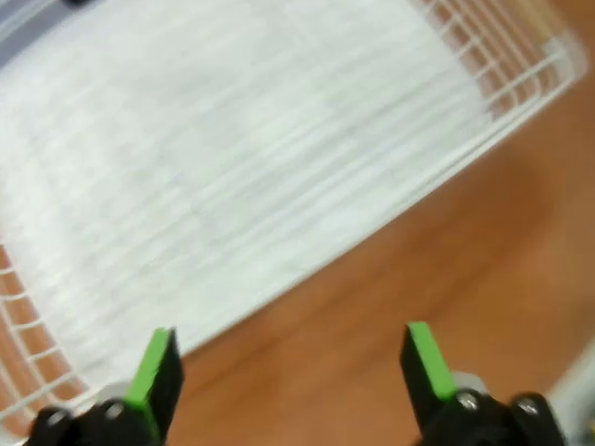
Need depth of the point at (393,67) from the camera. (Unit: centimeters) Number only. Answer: 34.4
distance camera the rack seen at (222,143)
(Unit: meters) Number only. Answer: 0.322
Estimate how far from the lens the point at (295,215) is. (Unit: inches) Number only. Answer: 12.7
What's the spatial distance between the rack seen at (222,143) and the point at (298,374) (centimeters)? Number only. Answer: 20.2
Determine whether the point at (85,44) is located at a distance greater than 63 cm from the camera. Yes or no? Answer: no
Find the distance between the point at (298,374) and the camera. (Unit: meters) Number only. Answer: 0.309
